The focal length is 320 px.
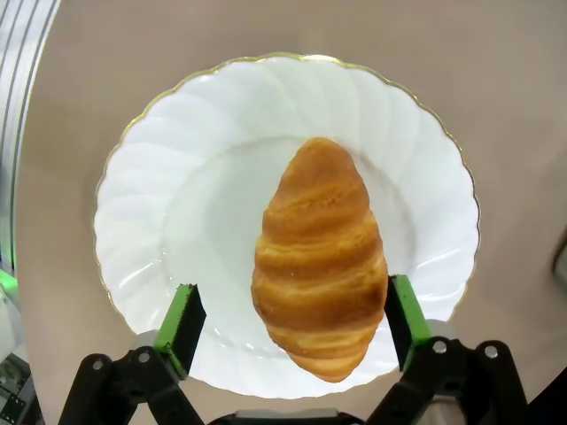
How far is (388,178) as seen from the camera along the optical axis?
0.509 feet

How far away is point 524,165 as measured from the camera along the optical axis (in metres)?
0.159

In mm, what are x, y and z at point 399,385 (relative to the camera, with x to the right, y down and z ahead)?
(31, 45, 75)

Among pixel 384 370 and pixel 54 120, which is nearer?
pixel 54 120

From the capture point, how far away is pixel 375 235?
143mm

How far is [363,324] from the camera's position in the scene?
141mm

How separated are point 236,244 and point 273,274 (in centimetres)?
3.7

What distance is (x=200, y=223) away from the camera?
16.8 centimetres

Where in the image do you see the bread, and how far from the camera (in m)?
(319,257), 0.136 m

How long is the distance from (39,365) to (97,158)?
0.256m

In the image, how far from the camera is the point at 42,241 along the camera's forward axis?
183 mm

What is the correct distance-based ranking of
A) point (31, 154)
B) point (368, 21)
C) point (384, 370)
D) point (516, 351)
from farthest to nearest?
1. point (516, 351)
2. point (384, 370)
3. point (31, 154)
4. point (368, 21)

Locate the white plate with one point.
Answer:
(176, 176)

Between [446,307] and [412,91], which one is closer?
[412,91]

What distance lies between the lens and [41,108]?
0.147 m

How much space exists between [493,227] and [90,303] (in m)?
0.284

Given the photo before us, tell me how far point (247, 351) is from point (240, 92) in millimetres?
160

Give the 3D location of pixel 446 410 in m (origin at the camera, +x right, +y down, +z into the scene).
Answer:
(0.150, 0.176, 0.231)

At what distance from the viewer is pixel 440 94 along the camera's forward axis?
146mm
